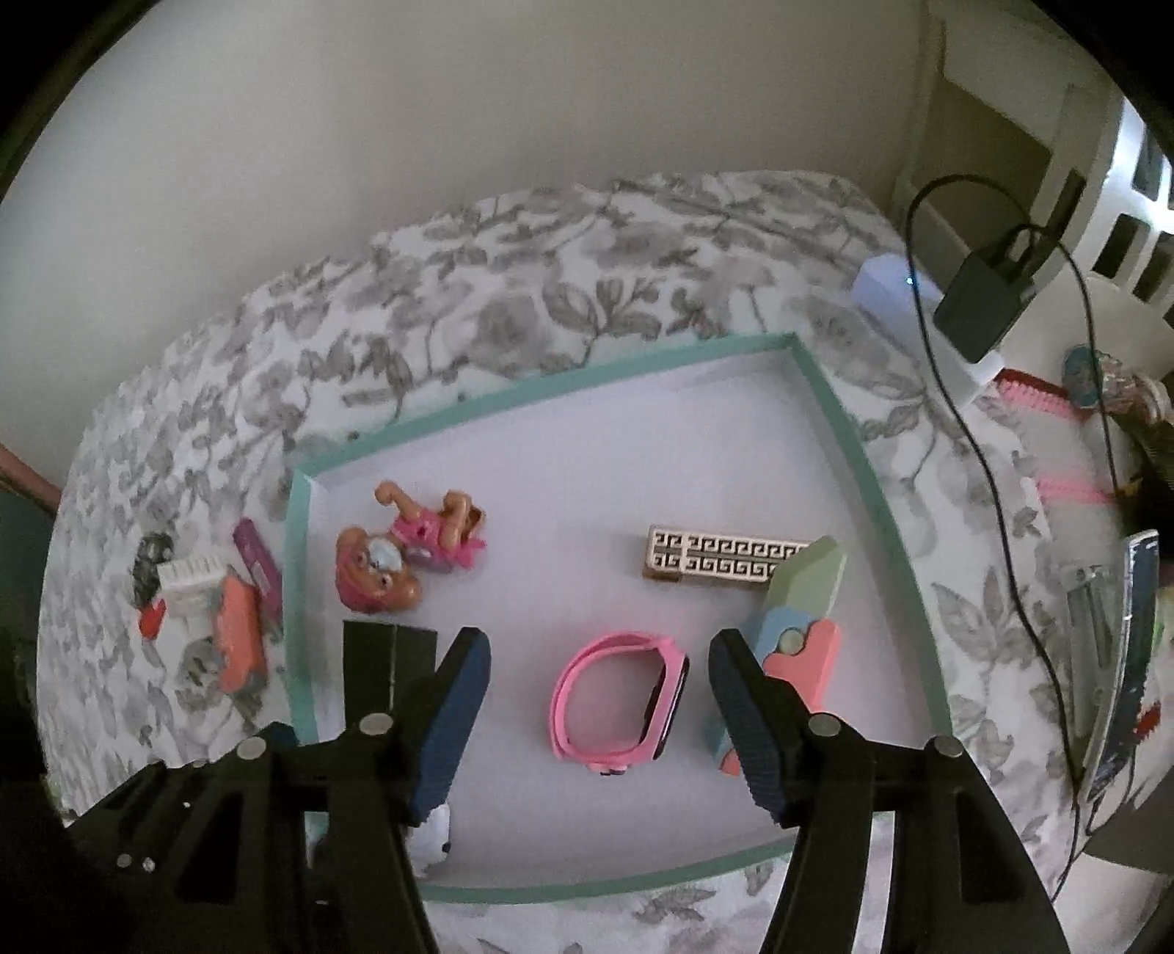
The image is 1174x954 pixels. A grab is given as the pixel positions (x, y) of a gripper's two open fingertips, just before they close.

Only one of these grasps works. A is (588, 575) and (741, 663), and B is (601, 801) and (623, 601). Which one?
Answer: B

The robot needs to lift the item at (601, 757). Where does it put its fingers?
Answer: [[537, 674], [698, 724]]

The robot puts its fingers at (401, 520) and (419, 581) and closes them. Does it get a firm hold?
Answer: No

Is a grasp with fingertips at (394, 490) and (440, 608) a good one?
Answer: Yes

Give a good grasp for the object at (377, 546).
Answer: [[412, 624], [420, 487]]

